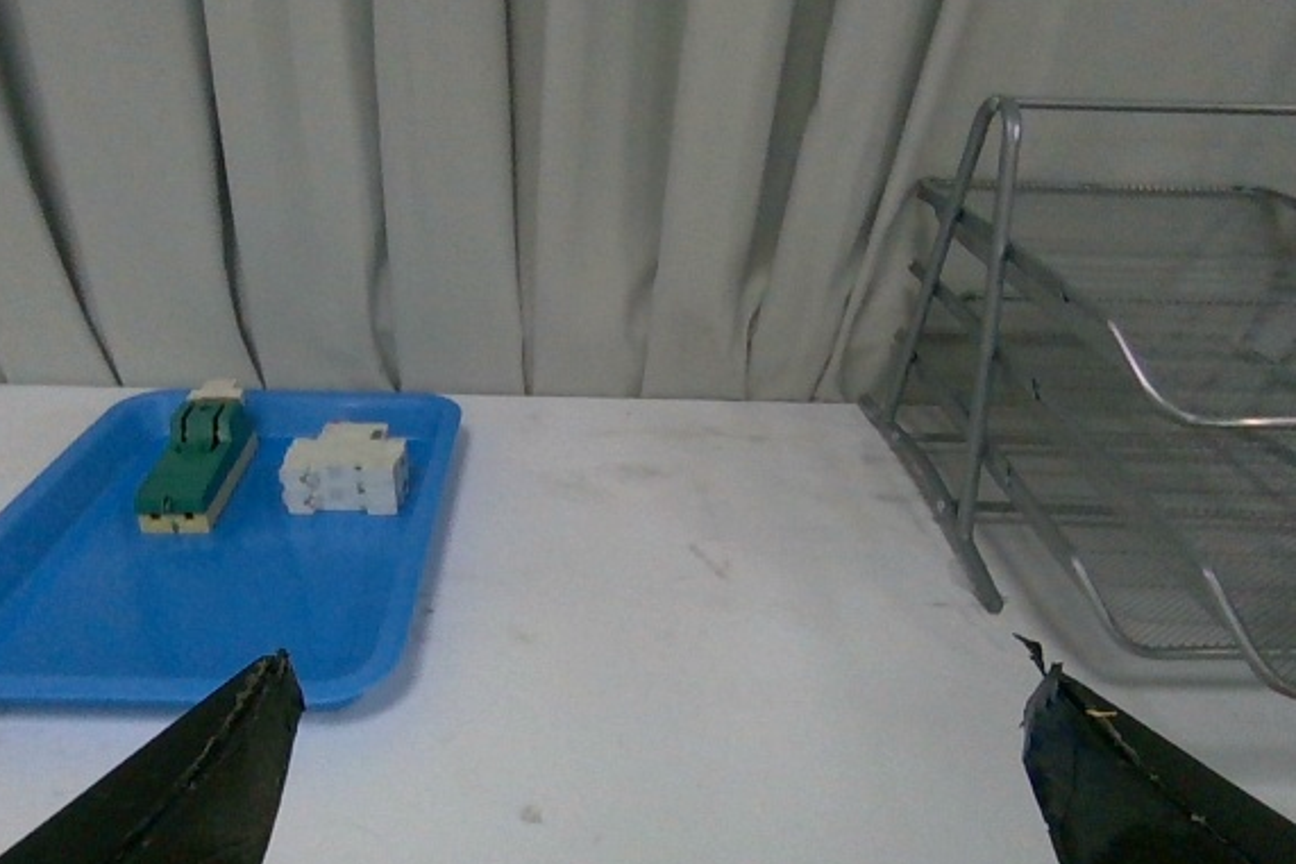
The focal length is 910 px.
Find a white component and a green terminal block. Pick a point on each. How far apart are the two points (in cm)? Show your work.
White component: pixel (346, 472), depth ≈ 58.2 cm
Green terminal block: pixel (196, 463), depth ≈ 60.0 cm
Gap across the image ≈ 10.5 cm
Depth gap = 60.0 - 58.2 = 1.8 cm
Total distance = √(gap across the image² + depth gap²) = √(10.5² + 1.8²) = 10.7 cm
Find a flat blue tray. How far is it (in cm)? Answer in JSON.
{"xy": [73, 599], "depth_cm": 52.2}
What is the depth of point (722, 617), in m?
0.515
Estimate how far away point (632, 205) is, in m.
0.662
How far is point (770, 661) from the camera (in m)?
0.486
